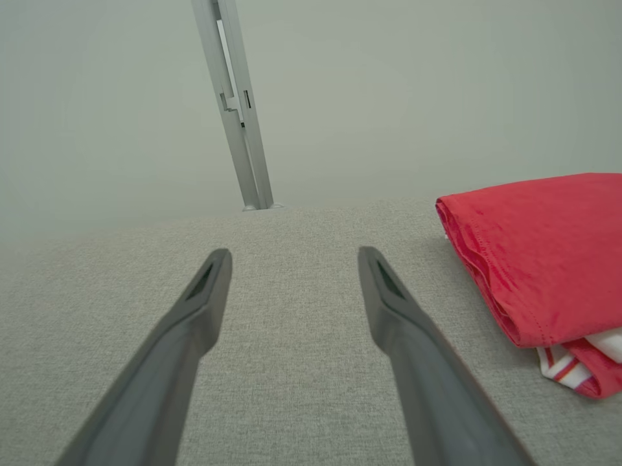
Seen from the camera, the garment near (567,252) lies at a depth of 23 cm.
The surface at (201,41) lies at a distance from the garment near (567,252) of about 67 cm.
Of the surface at (424,144) and the surface at (409,241), the camera is closer to the surface at (409,241).
Comparing the surface at (305,151) with the surface at (608,233), the nearer to the camera is the surface at (608,233).
The surface at (475,147) has a depth from the camera of 70 cm.
In camera coordinates, the surface at (587,241) has a depth of 23 cm.
